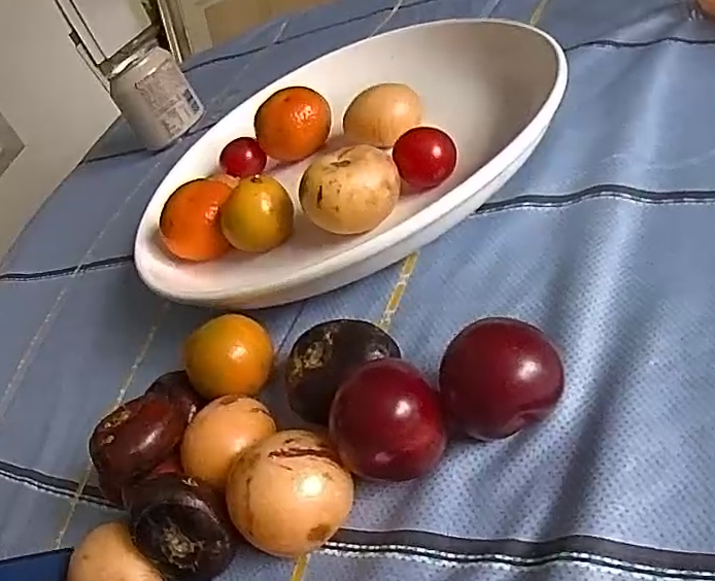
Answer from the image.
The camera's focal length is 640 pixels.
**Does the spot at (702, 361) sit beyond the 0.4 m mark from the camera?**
no

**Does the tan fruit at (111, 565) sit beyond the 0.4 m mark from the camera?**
no

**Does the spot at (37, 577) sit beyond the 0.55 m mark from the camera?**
no

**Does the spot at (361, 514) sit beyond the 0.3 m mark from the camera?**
no

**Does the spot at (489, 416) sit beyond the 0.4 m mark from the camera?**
no

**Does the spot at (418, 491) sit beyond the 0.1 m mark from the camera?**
yes

